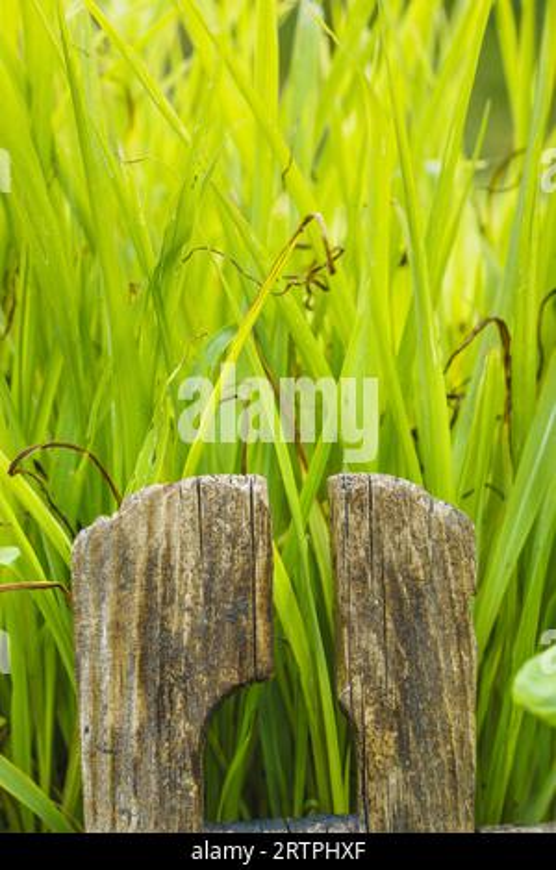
For my lab report, what is the width of the wooden plank @ (x=406, y=652)?
Answer: 8.3 cm.
